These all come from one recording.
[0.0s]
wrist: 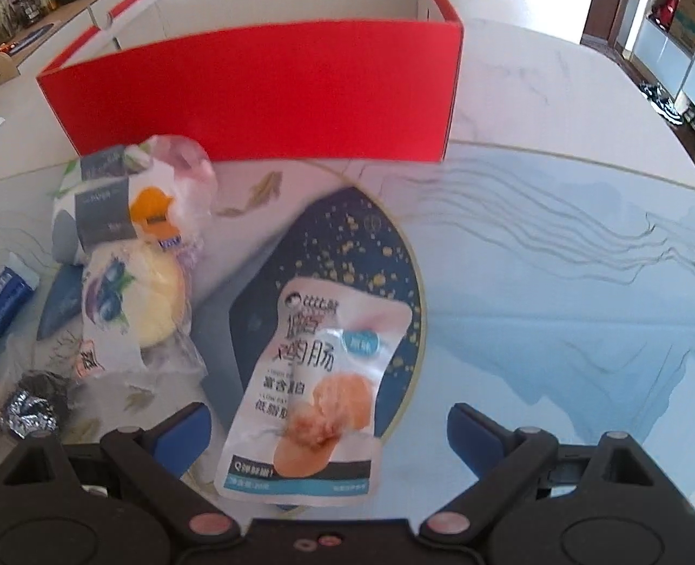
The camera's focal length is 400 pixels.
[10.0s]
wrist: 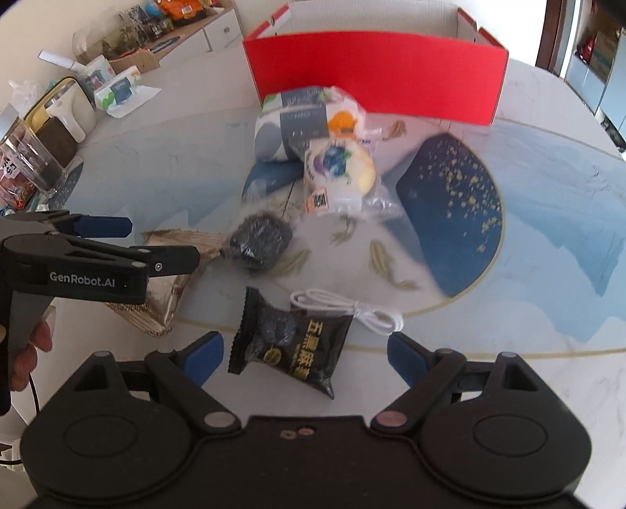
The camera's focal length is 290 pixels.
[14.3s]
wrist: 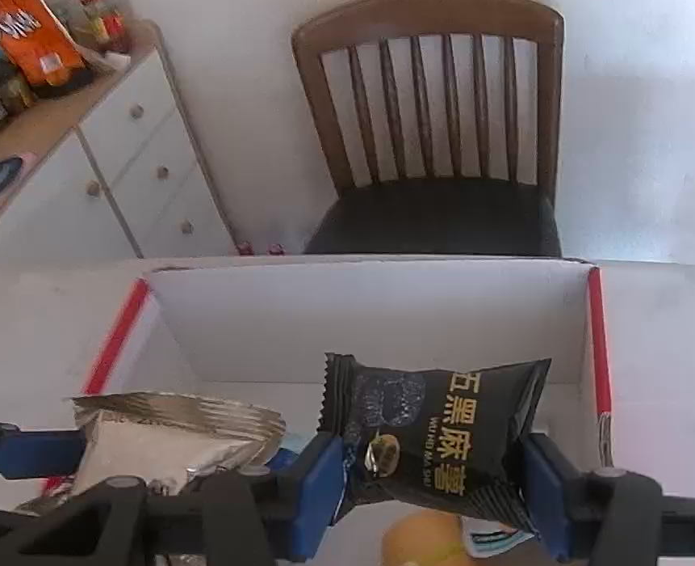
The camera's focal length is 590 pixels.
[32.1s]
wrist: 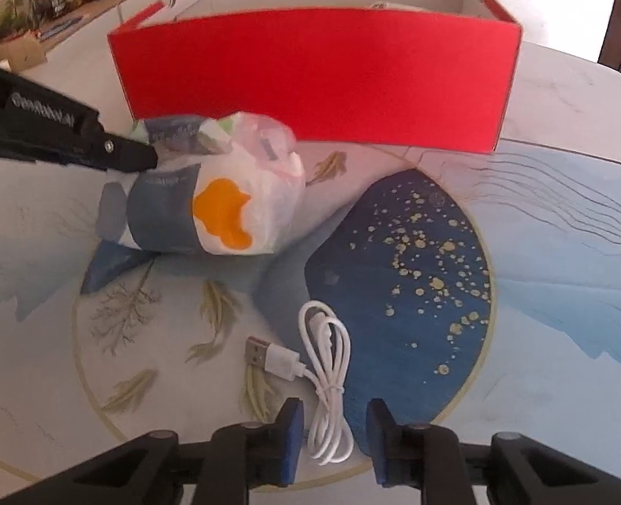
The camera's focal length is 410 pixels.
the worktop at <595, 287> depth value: 0.208 m
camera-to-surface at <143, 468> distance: 0.069 m
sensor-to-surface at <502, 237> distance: 0.237 m
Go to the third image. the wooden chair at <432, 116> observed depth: 1.080 m
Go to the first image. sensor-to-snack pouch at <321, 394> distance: 0.175 m
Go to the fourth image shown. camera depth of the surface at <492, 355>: 0.186 m
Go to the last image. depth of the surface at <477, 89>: 0.251 m
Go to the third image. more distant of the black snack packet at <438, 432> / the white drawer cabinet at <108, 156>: the white drawer cabinet
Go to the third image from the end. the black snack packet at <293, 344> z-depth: 0.172 m
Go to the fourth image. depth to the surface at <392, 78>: 0.257 m
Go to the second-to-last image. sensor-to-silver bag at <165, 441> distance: 0.205 m
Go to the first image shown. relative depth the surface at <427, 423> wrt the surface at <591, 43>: -1.908 m
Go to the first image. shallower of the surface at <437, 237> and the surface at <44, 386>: the surface at <44, 386>
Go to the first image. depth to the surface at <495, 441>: 0.093 m
